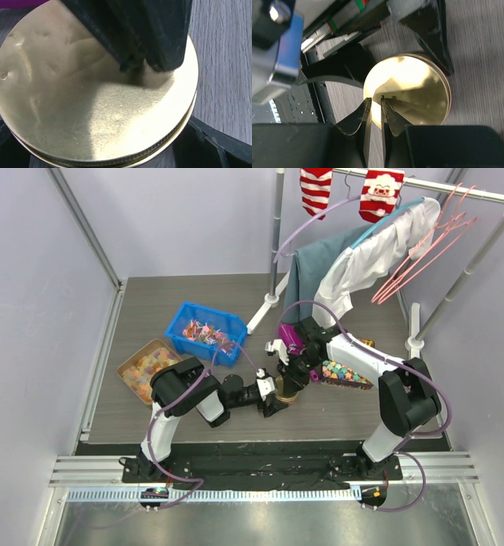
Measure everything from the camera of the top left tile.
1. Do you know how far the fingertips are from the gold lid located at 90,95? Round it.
6 cm.
